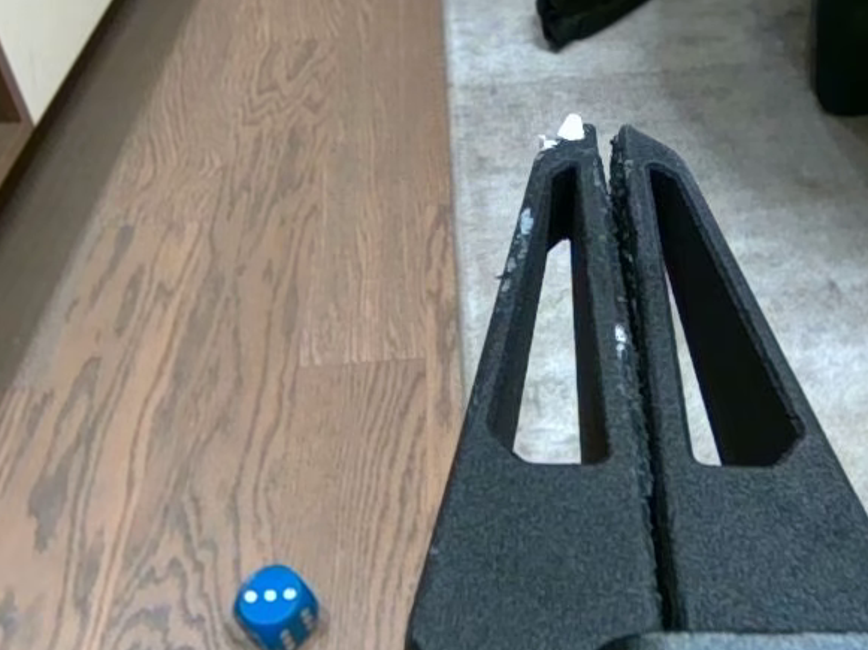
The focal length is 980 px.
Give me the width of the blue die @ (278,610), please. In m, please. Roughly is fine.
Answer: 0.07 metres
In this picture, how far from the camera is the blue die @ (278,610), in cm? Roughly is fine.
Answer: That's 72 centimetres.
